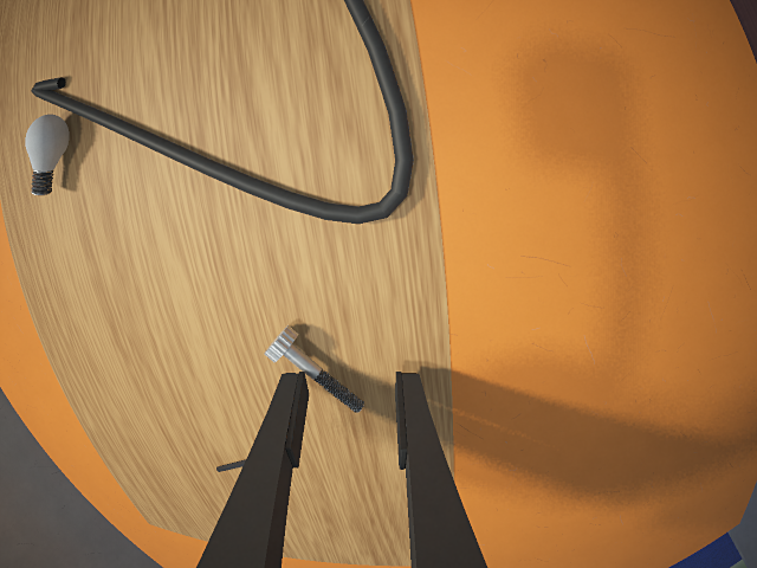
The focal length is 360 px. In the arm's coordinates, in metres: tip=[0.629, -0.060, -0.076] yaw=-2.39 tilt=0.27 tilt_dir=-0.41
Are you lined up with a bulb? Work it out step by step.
Bulb: at (45, 150)
Going straight down, the gripper lands at: (354, 372)
Error right in the image ≈ -0.133 m
Error up in the image ≈ 0.102 m
Image right, in the arm's axes = (cos(yaw), sin(yaw)) = (cos(-2.39), sin(-2.39)) = (-0.731, -0.683)
Image up, in the arm's axes = (-sin(yaw), cos(yaw)) = (0.683, -0.731)
Move = error right × image right + error up × image up = -0.133 × (-0.731, -0.683) + 0.102 × (0.683, -0.731) = (0.167, 0.016) m
Target = tip + move = (0.629, -0.060) + (0.167, 0.016) = (0.796, -0.044) m
Length of the move = √(0.167² + 0.016²) = 0.168 m
Lined up (within 0.02 m)? 0.168 ≥ 0.02, so no
